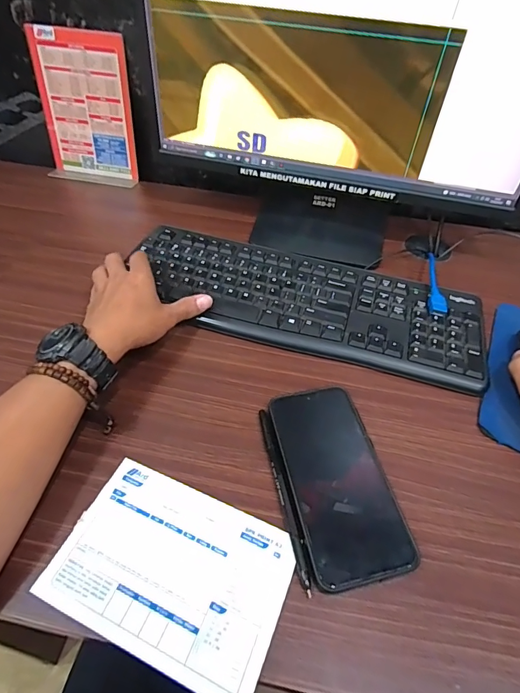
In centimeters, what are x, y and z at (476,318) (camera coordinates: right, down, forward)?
(25.0, -3.4, 46.9)

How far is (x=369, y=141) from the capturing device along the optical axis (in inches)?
19.23

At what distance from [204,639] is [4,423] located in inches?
8.04

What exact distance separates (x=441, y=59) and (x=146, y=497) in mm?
520

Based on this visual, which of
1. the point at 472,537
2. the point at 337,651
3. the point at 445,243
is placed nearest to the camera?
the point at 337,651

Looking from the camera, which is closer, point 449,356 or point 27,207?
point 449,356

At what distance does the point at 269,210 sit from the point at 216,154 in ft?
0.380

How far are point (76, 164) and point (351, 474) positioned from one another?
0.683 meters

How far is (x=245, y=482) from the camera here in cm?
35.4

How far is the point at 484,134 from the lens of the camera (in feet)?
1.498

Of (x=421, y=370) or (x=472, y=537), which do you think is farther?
(x=421, y=370)

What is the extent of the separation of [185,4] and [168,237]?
10.49 inches

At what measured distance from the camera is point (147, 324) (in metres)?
0.392

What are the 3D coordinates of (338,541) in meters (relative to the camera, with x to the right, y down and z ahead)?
(0.059, 0.145, 0.317)

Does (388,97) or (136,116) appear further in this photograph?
(136,116)

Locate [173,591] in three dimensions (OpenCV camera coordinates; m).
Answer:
(-0.061, 0.170, 0.301)

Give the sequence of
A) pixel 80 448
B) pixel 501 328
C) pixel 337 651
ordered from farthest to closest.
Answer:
pixel 501 328
pixel 80 448
pixel 337 651

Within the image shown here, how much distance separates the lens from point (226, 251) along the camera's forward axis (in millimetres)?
534

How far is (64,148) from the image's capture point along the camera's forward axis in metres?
0.681

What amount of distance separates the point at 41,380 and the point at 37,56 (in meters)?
0.567

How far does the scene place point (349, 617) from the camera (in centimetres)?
29.6

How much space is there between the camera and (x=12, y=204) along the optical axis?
63.1cm

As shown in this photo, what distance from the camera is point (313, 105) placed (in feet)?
1.555
